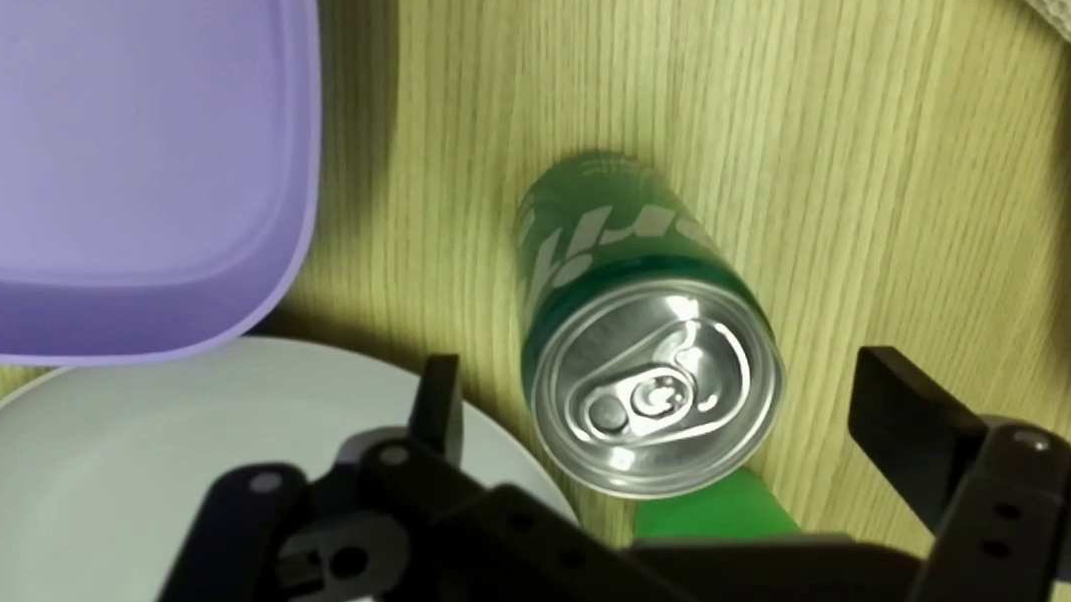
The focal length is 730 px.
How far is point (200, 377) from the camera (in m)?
0.26
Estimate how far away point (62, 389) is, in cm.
26.2
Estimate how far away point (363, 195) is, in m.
0.24
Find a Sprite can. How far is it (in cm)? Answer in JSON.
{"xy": [654, 369], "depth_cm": 14.9}
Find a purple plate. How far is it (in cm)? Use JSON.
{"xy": [100, 70], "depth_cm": 22.0}
